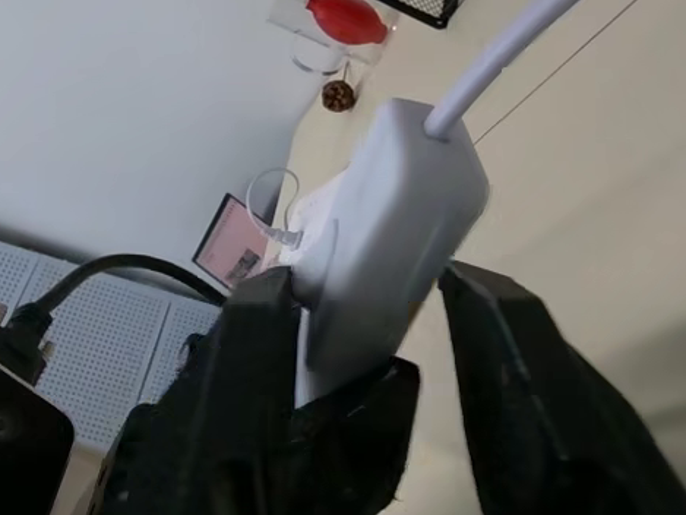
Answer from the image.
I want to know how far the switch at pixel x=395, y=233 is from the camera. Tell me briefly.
I'd estimate 78 millimeters.

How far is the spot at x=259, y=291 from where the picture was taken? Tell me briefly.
Approximately 74 millimeters.

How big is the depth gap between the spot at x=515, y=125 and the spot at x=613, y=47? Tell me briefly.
53 millimeters, approximately.

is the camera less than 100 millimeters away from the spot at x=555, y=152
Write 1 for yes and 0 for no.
0

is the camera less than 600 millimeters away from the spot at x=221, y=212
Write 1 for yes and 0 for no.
0

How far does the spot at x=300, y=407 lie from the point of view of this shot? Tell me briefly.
About 93 millimeters from the camera.

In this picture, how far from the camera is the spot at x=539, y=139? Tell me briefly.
About 276 millimeters.

